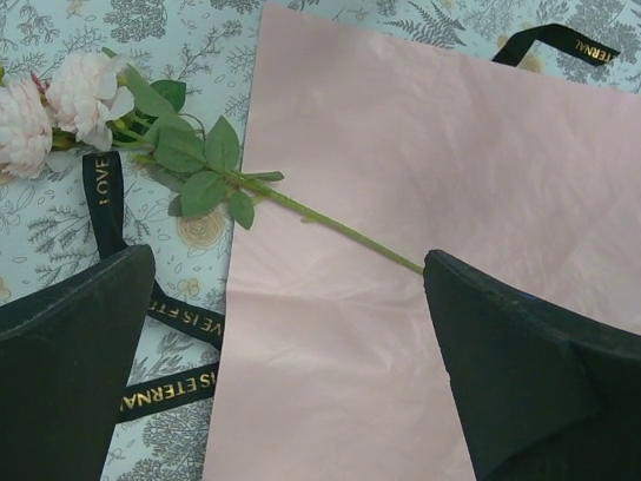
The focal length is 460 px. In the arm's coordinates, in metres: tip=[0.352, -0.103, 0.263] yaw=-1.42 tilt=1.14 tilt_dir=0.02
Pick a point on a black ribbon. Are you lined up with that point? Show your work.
Black ribbon: pixel (165, 393)
Going straight down, the gripper lands at: (209, 293)
Offset right in the image ~ -0.031 m
Offset up in the image ~ -0.075 m
Image right, in the arm's axes = (cos(yaw), sin(yaw)) = (cos(-1.42), sin(-1.42)) = (0.150, -0.989)
Image up, in the arm's axes = (-sin(yaw), cos(yaw)) = (0.989, 0.150)
Move = offset right * image right + offset up * image up = -0.031 * (0.150, -0.989) + (-0.075) * (0.989, 0.150) = (-0.079, 0.019) m
Goal = tip + move = (0.352, -0.103) + (-0.079, 0.019) = (0.273, -0.084) m
Distance to move = sqrt((-0.079)**2 + 0.019**2) = 0.081 m
Lined up (within 0.02 m)? 0.081 >= 0.02, so no
